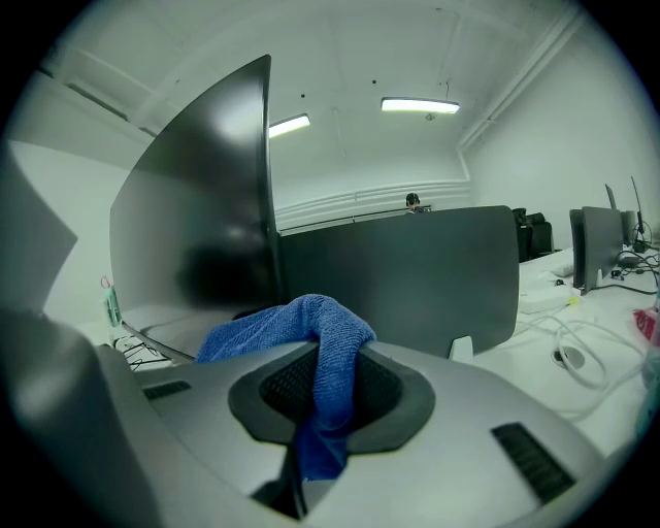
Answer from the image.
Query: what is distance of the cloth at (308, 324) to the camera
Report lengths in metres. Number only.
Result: 0.10
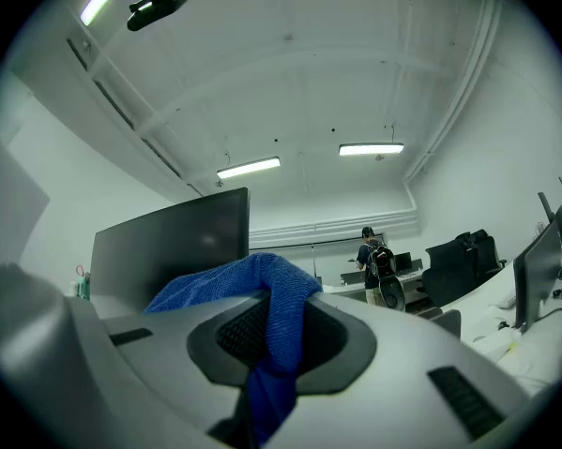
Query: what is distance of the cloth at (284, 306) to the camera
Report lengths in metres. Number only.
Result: 0.09
